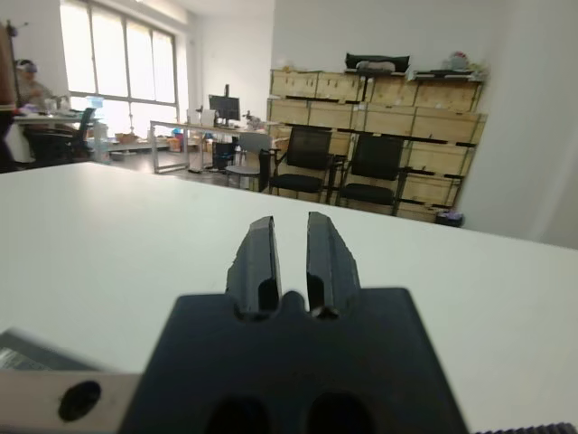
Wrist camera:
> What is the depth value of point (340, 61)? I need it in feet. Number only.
8.9
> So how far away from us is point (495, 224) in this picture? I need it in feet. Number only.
6.7
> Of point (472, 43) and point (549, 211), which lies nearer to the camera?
point (549, 211)
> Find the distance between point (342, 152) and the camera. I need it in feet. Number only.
8.9
